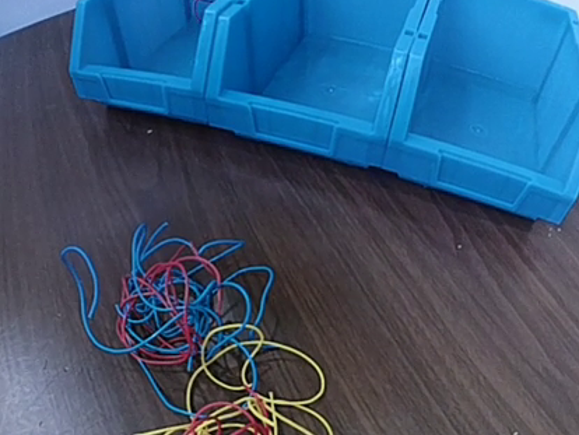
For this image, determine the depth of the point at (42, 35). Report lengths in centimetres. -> 58.5 cm
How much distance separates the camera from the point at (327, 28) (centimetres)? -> 53.2 cm
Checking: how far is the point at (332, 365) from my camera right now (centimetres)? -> 29.1 cm
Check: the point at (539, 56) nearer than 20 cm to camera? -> no
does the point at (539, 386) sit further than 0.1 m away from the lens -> yes
